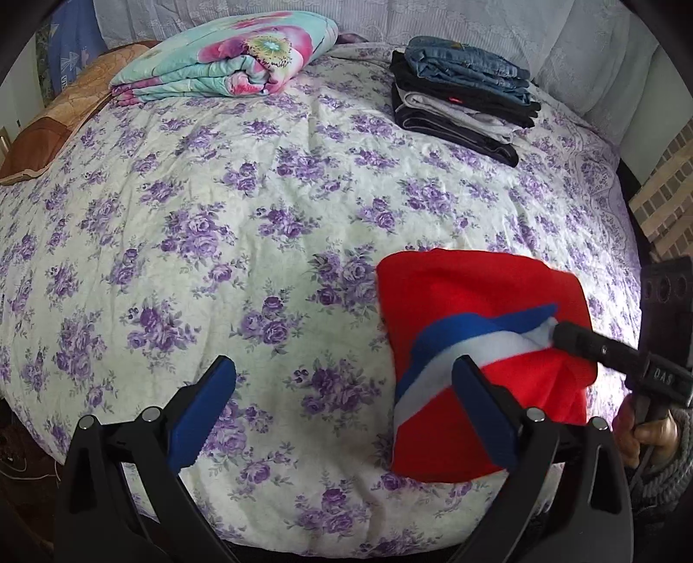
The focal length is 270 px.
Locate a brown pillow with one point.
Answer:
[56, 126]

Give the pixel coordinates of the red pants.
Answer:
(481, 295)

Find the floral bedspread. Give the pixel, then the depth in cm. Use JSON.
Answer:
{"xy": [260, 217], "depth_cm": 25.2}

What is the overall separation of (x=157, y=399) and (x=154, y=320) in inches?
2.57

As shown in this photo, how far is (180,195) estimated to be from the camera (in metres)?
0.236

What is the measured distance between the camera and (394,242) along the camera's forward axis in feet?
0.878

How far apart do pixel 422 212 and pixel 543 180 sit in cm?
39.7

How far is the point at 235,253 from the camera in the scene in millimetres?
226

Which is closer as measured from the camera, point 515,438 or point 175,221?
point 515,438

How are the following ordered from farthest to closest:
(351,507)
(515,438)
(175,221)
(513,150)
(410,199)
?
(513,150) > (410,199) > (175,221) > (351,507) > (515,438)

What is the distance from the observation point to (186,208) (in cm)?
22.9

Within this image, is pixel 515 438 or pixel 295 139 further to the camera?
pixel 295 139

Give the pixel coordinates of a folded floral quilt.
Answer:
[225, 56]

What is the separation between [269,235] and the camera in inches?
9.67

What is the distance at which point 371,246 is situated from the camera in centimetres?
26.0

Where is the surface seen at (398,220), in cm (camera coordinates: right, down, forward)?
(6.1, -7.0, 28.2)

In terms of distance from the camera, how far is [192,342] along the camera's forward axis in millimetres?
180

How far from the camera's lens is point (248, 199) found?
25.7 centimetres

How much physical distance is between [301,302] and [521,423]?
188 millimetres

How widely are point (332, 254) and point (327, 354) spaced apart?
93mm

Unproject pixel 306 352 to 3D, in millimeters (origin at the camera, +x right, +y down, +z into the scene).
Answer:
(-29, 53, 203)
